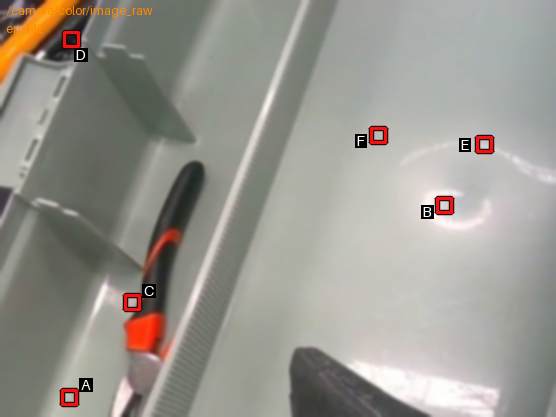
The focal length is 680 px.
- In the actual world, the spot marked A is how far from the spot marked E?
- 28.6 centimeters
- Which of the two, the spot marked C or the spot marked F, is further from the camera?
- the spot marked C
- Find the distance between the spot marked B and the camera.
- 30.1 centimeters
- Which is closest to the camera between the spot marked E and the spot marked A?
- the spot marked E
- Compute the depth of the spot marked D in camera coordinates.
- 53.9 centimeters
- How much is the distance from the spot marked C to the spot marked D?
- 23.3 centimeters
